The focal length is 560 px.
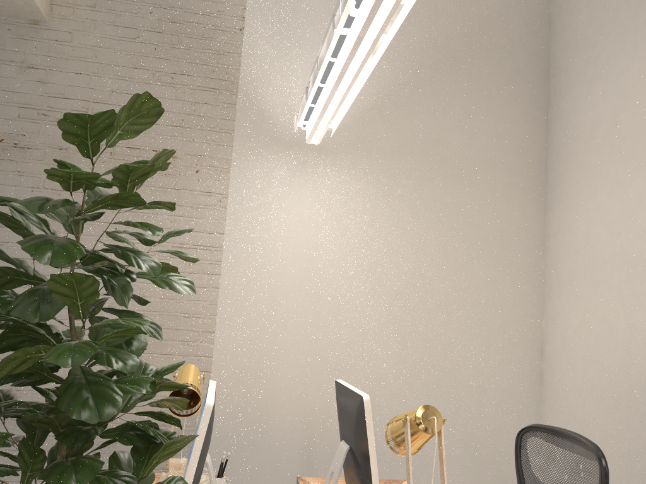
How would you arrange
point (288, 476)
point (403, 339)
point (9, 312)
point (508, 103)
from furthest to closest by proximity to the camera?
point (508, 103), point (403, 339), point (288, 476), point (9, 312)

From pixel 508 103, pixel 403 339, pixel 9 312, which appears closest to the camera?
pixel 9 312

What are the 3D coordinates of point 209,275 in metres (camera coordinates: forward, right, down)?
(3.12, -0.64, 0.14)

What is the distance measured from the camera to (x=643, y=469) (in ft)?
8.37

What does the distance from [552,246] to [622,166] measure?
69 cm

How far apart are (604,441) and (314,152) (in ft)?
7.17

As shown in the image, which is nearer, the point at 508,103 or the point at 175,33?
the point at 175,33

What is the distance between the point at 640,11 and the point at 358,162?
1644 mm

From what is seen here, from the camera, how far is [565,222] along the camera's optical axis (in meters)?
3.32

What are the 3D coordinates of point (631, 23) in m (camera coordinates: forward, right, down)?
(2.91, 1.60, -1.18)

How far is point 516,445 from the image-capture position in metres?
2.48

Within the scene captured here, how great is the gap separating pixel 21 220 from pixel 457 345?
9.12 ft

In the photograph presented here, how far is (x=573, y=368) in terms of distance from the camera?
3.12m

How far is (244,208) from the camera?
3200 millimetres

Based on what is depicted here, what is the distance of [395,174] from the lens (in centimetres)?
339

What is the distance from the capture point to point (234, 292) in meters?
3.14

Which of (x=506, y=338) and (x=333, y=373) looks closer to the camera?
(x=333, y=373)

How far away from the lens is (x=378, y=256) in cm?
331

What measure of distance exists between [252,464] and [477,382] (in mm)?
1390

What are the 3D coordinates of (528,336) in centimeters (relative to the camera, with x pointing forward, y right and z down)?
(342, 126, 53)

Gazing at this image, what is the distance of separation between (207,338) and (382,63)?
1.95m

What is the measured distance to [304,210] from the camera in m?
3.26
